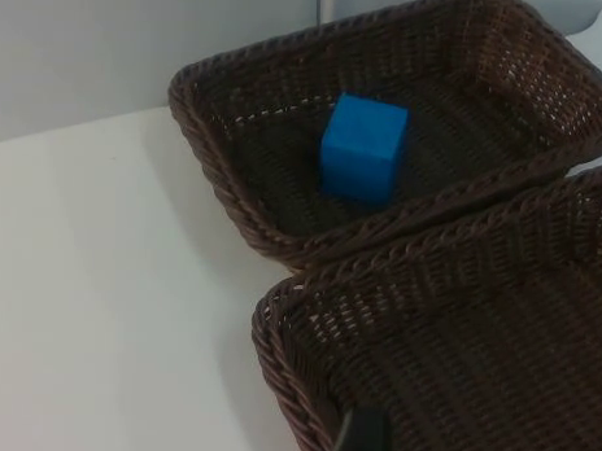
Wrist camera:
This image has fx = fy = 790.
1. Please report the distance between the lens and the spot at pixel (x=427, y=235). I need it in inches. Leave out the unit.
19.1
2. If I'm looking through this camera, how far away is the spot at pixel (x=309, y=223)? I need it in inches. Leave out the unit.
21.7
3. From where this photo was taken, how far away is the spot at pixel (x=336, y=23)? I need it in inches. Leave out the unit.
23.7
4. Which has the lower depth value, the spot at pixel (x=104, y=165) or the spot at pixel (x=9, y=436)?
spot at pixel (x=9, y=436)
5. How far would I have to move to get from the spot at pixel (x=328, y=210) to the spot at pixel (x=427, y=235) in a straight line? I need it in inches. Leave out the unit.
3.8
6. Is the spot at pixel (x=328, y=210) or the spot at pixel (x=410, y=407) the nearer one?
spot at pixel (x=410, y=407)
